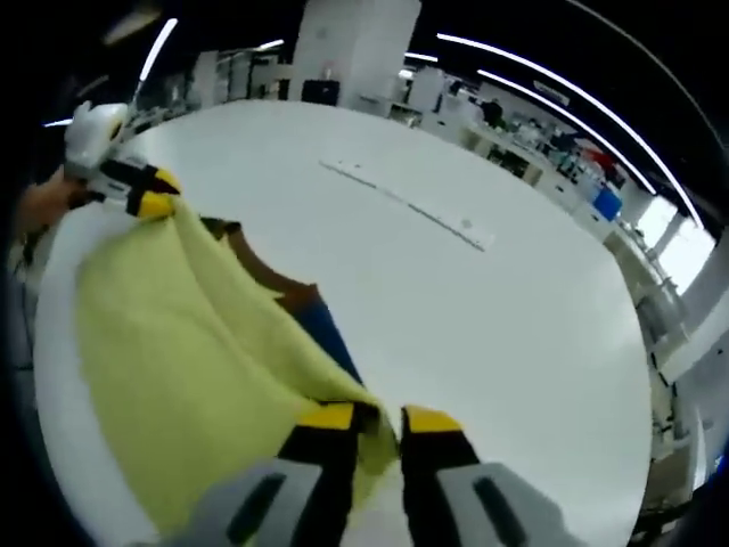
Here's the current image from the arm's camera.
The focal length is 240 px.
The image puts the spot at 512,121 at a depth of 142.7 in.
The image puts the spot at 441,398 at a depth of 5.9 in.
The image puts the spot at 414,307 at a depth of 7.7 in.
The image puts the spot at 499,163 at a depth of 138.0 in.
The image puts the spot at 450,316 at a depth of 7.7 in.
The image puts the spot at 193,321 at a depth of 4.6 in.
